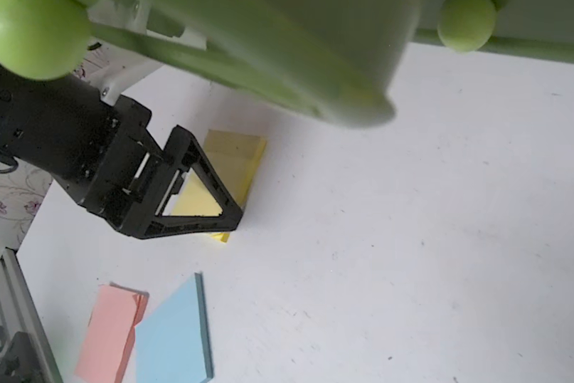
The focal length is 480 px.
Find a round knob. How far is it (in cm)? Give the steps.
Location: (467, 11)
Opposite edges: (440, 14), (494, 27)
Size in pixels = √((494 - 440)² + (27 - 14)²) = 56 px
True size ≈ 2.3 cm
Depth = focal length · true size / size in pixels = 480 · 2.3 / 56 = 19.7 cm
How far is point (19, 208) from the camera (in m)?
0.683
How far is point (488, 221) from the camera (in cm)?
21.5
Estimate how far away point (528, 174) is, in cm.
21.0
